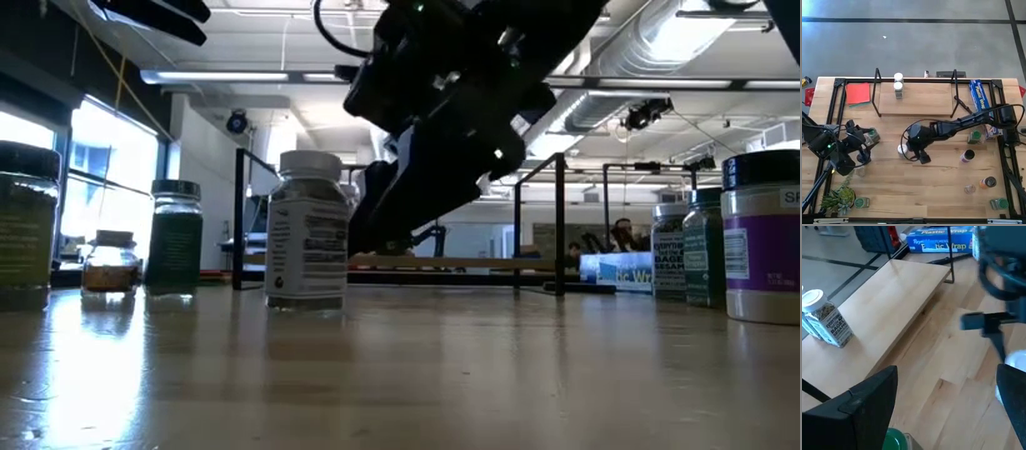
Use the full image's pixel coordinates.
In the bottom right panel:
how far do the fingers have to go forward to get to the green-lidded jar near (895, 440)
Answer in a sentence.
That'd be 0.059 metres.

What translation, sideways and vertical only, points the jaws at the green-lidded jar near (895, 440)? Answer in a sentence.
The offset is 0.042 metres to the left and 0.110 metres down.

